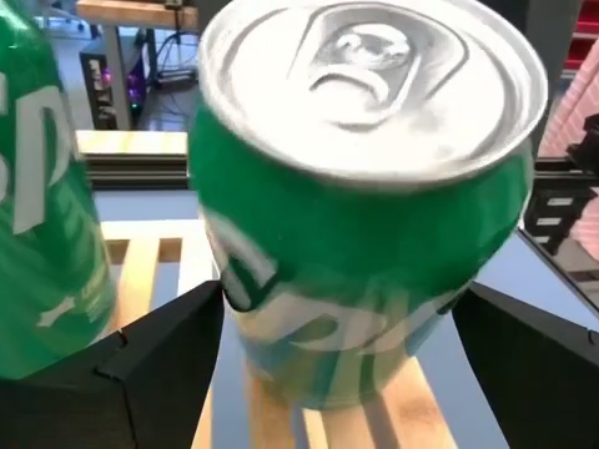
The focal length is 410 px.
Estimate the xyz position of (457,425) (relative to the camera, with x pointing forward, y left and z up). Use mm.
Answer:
(333, -132, -168)

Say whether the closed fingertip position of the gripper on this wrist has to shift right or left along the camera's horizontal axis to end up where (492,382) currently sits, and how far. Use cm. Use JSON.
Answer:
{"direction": "right", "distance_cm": 3.2}

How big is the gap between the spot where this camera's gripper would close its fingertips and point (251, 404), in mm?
68

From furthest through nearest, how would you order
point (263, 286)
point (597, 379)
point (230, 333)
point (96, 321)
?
point (230, 333), point (96, 321), point (263, 286), point (597, 379)

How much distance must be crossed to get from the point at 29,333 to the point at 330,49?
120 millimetres

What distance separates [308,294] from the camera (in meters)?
0.079

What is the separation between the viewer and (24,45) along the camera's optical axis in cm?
9.5

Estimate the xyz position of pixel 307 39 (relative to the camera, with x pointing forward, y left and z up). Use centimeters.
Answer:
(8.2, -0.2, 3.8)

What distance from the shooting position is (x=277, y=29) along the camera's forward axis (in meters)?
0.083

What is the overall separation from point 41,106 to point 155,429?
8.3cm

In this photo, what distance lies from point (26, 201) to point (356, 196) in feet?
0.288

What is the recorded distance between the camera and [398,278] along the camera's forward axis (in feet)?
0.239

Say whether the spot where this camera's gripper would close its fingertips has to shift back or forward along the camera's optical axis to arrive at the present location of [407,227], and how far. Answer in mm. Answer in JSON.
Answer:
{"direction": "back", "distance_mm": 41}

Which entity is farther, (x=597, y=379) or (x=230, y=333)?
(x=230, y=333)

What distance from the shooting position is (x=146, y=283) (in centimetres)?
19.4

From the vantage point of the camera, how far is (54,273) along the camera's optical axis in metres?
0.120

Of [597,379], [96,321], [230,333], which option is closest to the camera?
[597,379]

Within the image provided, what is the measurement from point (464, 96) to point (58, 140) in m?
0.101

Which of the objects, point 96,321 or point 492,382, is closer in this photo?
point 492,382

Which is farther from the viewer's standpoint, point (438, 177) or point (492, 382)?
point (492, 382)

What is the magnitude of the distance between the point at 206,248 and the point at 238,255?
0.142 meters

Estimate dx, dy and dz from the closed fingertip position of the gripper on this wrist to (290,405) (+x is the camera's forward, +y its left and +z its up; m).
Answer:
(0.039, 0.014, -0.047)

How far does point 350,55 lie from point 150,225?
0.181 meters

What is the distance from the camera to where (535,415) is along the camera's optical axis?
0.246 feet

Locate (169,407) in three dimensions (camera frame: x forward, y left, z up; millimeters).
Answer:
(73, 24, -34)

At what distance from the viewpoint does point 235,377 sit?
0.559 feet

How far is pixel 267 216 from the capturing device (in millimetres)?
72
